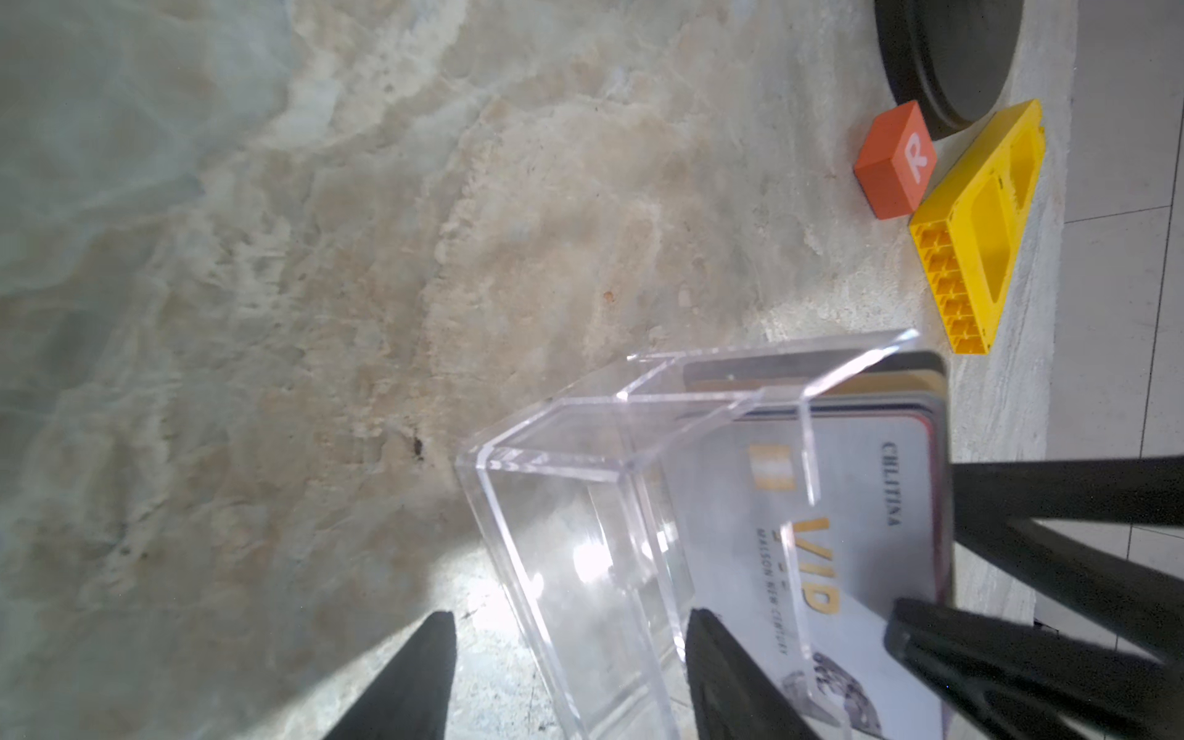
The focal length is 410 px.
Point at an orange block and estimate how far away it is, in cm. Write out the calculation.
Location: (893, 164)
Opposite edges: (878, 116), (913, 213)
Size in the image = √((913 - 878)² + (213 - 116)²) = 103 px
Actual size ≈ 4.4 cm
Distance from the camera = focal length · actual size / size in the image = 410 · 4.4 / 103 = 17.5 cm
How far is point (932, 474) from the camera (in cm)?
7.8
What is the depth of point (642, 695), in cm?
14.5
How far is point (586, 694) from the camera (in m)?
0.131
